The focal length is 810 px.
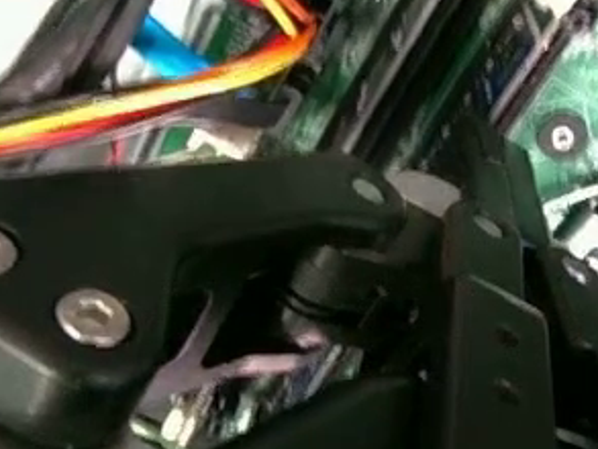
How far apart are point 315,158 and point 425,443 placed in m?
0.055

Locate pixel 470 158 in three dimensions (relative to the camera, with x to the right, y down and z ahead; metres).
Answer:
(0.032, -0.012, 0.150)

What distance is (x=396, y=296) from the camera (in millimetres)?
115

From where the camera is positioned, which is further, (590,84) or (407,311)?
(590,84)

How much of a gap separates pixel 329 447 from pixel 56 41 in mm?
84

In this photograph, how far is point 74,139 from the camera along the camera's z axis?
0.145 m

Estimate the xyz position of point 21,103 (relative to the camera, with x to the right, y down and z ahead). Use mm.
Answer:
(-45, -20, 142)

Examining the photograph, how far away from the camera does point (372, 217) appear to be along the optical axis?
0.389ft

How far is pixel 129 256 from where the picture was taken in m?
0.088

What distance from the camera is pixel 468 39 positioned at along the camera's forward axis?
170mm

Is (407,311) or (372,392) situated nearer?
(372,392)

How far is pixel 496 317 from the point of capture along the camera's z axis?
0.095 metres

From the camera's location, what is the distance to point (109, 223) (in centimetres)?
9.1

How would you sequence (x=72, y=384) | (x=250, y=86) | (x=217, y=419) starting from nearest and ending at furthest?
1. (x=72, y=384)
2. (x=250, y=86)
3. (x=217, y=419)

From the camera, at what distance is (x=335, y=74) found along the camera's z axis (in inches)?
7.19

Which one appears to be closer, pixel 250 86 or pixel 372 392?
pixel 372 392

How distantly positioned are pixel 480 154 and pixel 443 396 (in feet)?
0.268

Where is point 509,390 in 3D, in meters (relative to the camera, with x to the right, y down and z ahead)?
(0.022, 0.018, 0.084)

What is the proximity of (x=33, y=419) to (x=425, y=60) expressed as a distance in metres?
0.120

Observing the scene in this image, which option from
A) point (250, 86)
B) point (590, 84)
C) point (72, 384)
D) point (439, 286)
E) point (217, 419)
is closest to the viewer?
point (72, 384)

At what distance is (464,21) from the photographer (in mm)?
165

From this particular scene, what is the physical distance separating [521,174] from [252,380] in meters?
0.101
